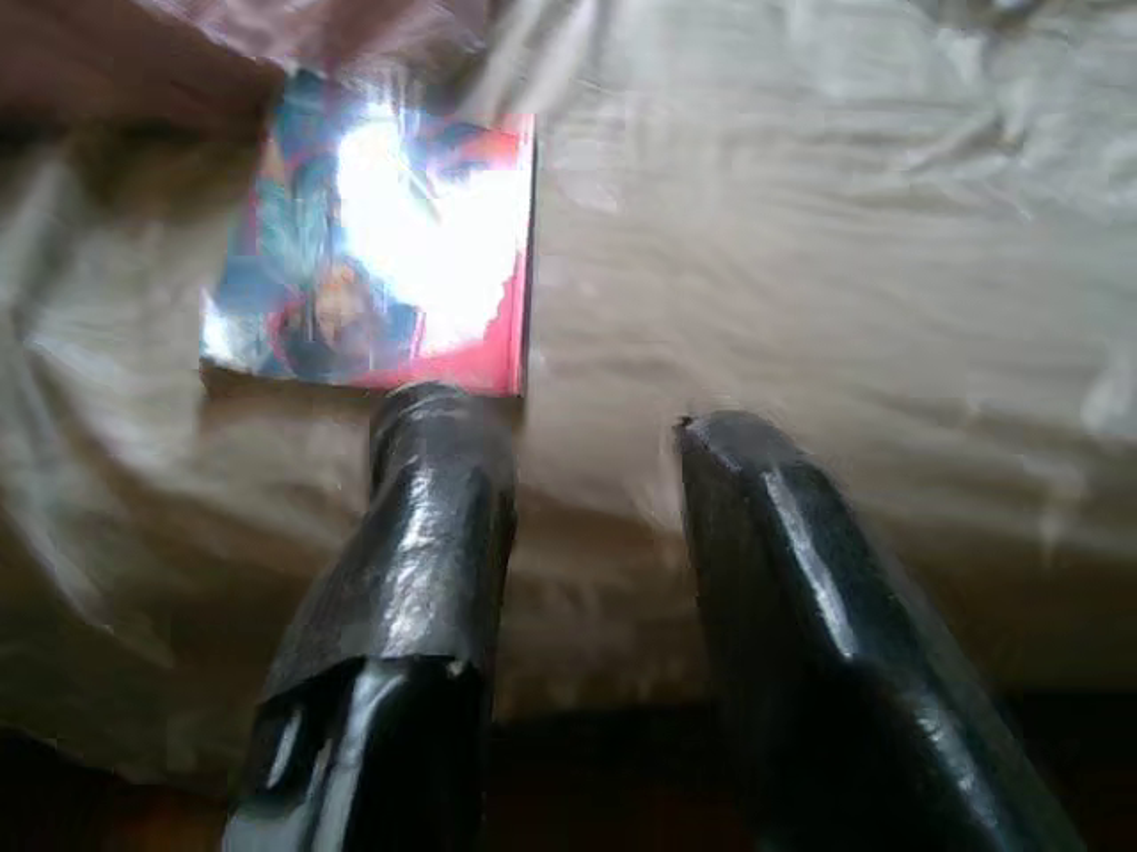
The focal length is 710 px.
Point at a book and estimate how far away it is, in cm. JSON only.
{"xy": [384, 242], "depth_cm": 38.3}
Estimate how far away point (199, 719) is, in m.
0.357
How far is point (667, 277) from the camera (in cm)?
40.5
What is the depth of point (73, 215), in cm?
37.2
